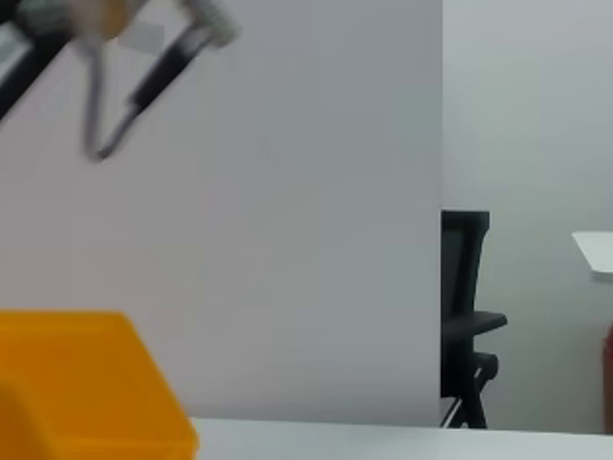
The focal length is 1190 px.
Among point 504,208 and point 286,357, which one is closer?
point 286,357

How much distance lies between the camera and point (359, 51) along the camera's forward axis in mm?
807

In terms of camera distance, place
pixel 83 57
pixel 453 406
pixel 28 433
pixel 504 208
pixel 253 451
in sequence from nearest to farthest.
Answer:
pixel 28 433, pixel 253 451, pixel 83 57, pixel 453 406, pixel 504 208

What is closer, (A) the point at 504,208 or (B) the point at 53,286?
(B) the point at 53,286

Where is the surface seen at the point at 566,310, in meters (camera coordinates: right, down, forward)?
(0.571, 0.177, 2.612)

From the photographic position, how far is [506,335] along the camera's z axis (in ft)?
8.65

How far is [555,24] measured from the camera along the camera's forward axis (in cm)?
254.7

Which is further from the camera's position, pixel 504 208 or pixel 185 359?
pixel 504 208

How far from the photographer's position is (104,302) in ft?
2.78

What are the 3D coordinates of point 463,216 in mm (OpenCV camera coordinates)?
(232, -20, 1769)

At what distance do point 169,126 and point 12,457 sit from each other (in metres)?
0.43

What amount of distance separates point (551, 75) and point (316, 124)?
1.84 m

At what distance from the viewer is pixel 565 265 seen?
8.535 ft

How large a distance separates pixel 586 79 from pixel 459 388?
1.06 metres

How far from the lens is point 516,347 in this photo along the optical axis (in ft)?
8.65

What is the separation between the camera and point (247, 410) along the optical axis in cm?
84.4

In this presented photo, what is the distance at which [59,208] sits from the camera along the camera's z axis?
2.768 ft

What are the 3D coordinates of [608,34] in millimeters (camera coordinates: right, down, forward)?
(633, -411, 2538)

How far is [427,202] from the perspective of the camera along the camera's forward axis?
0.81 meters

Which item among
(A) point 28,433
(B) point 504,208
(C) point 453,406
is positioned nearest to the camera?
(A) point 28,433

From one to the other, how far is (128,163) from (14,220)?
0.303 feet

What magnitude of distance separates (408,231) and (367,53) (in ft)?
0.41

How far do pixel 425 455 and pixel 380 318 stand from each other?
132 millimetres
